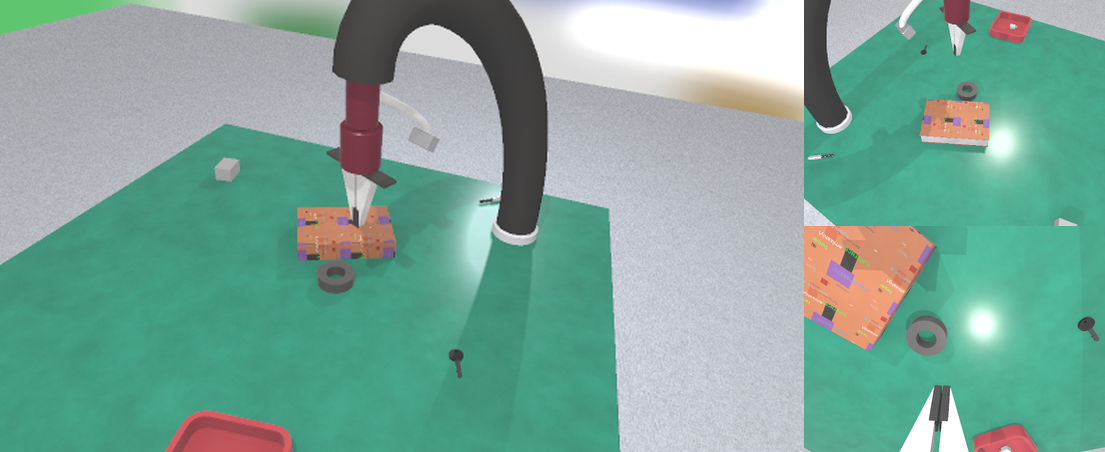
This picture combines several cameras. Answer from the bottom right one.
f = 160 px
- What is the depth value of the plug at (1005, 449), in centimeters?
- Approximately 41.1 cm
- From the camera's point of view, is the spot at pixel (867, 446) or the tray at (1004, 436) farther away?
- The spot at pixel (867, 446)
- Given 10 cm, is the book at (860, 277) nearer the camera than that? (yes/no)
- No
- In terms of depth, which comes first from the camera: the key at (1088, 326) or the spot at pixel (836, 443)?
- The key at (1088, 326)
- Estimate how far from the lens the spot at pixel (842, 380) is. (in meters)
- Approximately 0.323 m
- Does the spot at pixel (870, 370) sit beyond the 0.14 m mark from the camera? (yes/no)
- Yes
